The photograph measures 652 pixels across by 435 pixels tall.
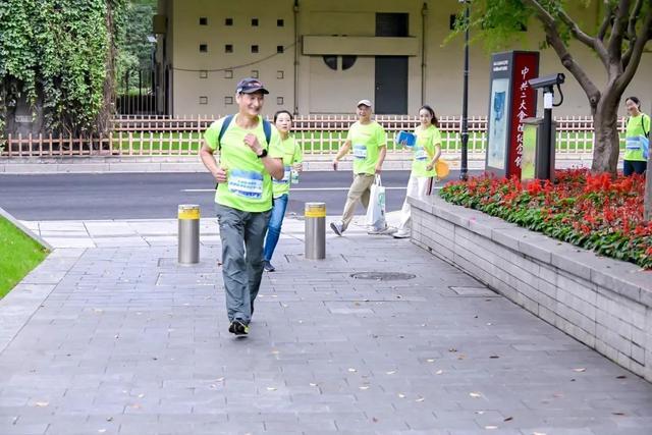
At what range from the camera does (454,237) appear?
12.2 metres

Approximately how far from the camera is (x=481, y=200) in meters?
12.5

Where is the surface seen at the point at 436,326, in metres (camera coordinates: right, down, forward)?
(0.87, 0.86, 8.92)

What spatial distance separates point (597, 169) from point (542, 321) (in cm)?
530

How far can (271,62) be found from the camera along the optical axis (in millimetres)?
39062

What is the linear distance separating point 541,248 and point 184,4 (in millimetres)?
30568

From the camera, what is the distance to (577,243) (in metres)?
9.09

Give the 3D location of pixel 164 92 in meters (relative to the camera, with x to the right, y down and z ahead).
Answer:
(-6.07, -4.71, 42.41)

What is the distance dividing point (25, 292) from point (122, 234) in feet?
16.3

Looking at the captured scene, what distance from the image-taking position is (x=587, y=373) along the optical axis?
735 centimetres

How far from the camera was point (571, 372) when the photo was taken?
7.38 meters

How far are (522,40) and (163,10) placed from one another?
91.7 feet

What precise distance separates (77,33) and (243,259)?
2092 centimetres

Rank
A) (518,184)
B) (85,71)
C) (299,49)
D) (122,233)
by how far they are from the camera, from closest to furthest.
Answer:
(518,184) → (122,233) → (85,71) → (299,49)

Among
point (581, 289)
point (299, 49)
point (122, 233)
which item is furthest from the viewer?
point (299, 49)

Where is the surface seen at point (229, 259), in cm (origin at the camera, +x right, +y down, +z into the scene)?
(-73, 32, 853)

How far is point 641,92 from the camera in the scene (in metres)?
41.4

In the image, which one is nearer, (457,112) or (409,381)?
(409,381)

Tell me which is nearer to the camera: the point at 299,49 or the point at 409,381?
the point at 409,381

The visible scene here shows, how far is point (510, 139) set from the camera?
45.1 ft

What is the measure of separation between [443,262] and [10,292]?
4.80 m

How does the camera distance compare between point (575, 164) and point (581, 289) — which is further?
point (575, 164)

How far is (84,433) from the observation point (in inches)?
232
